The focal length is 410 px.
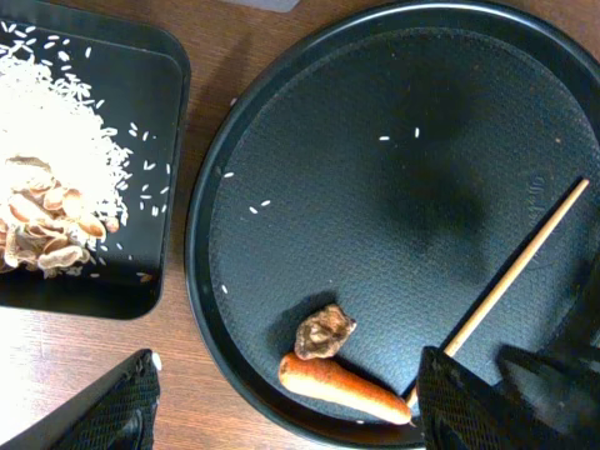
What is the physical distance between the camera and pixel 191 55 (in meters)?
0.274

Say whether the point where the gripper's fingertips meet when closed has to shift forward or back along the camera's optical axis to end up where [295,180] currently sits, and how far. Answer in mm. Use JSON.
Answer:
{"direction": "forward", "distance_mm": 205}

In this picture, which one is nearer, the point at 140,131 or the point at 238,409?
the point at 140,131

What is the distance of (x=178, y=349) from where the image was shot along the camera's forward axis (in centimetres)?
32.5

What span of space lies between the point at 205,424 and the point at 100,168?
22.9cm

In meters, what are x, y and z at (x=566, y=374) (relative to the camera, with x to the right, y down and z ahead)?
(0.149, 0.083, 0.227)

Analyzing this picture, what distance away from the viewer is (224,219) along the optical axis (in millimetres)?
300

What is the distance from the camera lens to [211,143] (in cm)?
27.6

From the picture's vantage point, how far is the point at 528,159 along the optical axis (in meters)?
0.321

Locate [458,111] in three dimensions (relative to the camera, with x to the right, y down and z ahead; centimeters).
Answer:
(11.8, -8.4, 30.4)

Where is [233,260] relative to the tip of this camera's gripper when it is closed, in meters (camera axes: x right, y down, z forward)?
(-0.048, -0.007, 0.214)

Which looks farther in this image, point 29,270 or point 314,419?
point 314,419

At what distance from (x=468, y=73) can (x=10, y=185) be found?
0.330 meters

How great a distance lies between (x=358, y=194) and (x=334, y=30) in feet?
0.377

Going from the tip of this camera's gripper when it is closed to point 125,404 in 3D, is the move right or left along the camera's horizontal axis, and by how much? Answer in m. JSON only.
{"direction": "left", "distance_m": 0.030}

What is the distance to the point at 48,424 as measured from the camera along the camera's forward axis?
0.061 metres

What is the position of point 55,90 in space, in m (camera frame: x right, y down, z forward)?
(-0.162, -0.089, 0.263)

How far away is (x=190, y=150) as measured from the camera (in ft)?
0.948

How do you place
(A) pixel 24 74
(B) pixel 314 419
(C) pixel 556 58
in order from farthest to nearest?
(B) pixel 314 419 → (C) pixel 556 58 → (A) pixel 24 74

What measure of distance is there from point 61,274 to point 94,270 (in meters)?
0.023

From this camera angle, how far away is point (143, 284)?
0.302 metres

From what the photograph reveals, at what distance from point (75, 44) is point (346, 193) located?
21.0 centimetres

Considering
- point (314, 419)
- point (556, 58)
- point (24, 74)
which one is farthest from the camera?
point (314, 419)

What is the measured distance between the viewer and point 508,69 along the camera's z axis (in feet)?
0.988

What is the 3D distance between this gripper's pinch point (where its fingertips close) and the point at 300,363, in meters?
0.233

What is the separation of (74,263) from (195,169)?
0.113 m

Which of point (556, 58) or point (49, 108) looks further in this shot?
point (556, 58)
